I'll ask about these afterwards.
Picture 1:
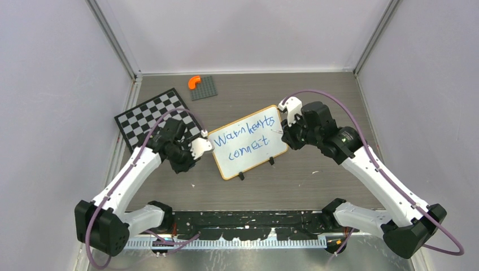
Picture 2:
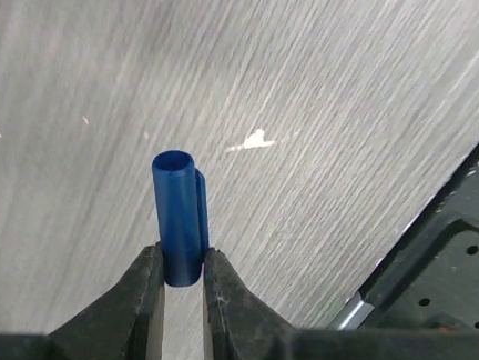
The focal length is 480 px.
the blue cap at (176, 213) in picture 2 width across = 1.4 cm.
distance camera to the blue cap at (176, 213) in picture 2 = 12.7 cm.
